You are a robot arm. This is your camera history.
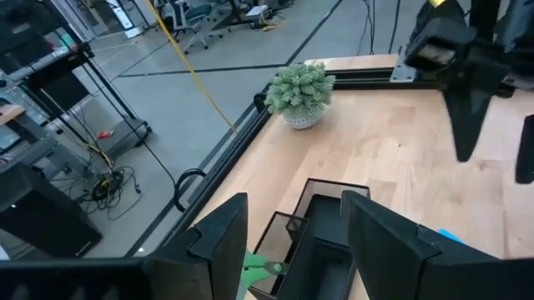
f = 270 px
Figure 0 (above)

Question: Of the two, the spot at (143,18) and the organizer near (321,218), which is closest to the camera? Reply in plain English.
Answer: For the spot at (143,18) versus the organizer near (321,218), closer to the camera is the organizer near (321,218).

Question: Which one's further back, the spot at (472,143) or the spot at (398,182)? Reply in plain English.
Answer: Out of the spot at (472,143) and the spot at (398,182), the one further from the camera is the spot at (398,182).

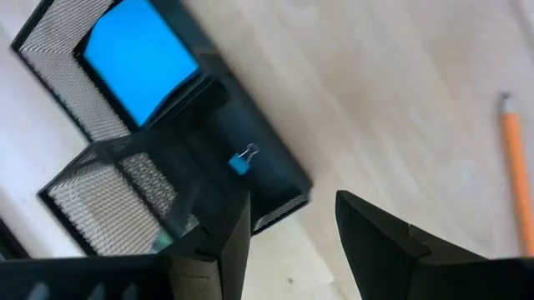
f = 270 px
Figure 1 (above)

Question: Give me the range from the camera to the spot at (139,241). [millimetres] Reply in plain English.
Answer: Looking through the camera, the spot at (139,241) is about 165 mm away.

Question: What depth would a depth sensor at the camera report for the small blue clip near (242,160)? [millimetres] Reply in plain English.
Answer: From where the picture was taken, the small blue clip near (242,160) is about 219 mm away.

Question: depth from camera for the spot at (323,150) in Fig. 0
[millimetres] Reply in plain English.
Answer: The estimated depth of the spot at (323,150) in Fig. 0 from the camera is 578 mm.

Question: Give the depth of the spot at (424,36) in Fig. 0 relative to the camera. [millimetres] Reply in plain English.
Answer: Measured from the camera, the spot at (424,36) in Fig. 0 is 214 mm away.

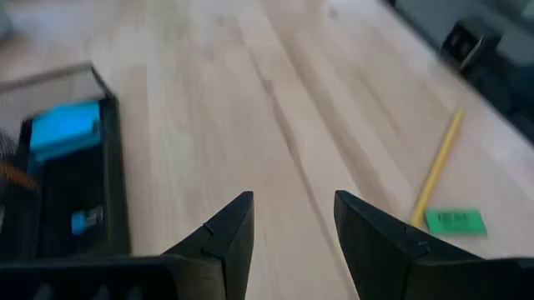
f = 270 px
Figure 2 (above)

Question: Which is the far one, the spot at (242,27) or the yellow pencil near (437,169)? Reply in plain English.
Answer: Comparing the yellow pencil near (437,169) and the spot at (242,27), the more distant object is the spot at (242,27).

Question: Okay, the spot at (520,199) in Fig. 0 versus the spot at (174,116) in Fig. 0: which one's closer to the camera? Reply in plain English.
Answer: Between the spot at (520,199) in Fig. 0 and the spot at (174,116) in Fig. 0, the lens is nearest to the spot at (520,199) in Fig. 0.

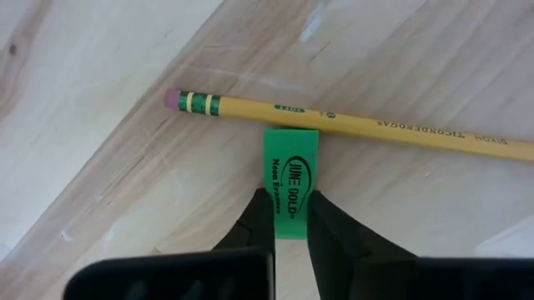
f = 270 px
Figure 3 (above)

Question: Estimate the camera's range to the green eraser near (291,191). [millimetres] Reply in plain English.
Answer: The green eraser near (291,191) has a depth from the camera of 94 mm.

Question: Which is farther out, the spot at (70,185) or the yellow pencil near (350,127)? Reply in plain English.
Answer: Comparing the spot at (70,185) with the yellow pencil near (350,127), the object at greater depth is the spot at (70,185).

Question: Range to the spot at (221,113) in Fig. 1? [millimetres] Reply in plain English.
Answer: Looking through the camera, the spot at (221,113) in Fig. 1 is about 213 mm away.

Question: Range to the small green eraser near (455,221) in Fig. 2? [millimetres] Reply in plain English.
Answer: The depth of the small green eraser near (455,221) in Fig. 2 is 228 mm.

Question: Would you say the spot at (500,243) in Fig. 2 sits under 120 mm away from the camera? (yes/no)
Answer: no

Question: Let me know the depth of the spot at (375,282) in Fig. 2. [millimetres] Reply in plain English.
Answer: The distance from the camera to the spot at (375,282) in Fig. 2 is 73 mm.

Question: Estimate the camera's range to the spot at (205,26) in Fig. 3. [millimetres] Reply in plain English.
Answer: The photo places the spot at (205,26) in Fig. 3 at a depth of 82 mm.

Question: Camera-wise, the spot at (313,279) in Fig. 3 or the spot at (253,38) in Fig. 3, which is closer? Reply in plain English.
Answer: Weighing the spot at (313,279) in Fig. 3 against the spot at (253,38) in Fig. 3 for camera distance, the nearer is the spot at (253,38) in Fig. 3.

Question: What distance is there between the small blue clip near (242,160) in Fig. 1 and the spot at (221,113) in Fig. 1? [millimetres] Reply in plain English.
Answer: A straight line from the small blue clip near (242,160) in Fig. 1 to the spot at (221,113) in Fig. 1 would be 41 mm long.

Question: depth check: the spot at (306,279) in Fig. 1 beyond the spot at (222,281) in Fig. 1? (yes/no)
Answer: yes

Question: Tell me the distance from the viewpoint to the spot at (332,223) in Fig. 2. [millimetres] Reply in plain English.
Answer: Along the camera's viewing axis, the spot at (332,223) in Fig. 2 is 237 mm out.

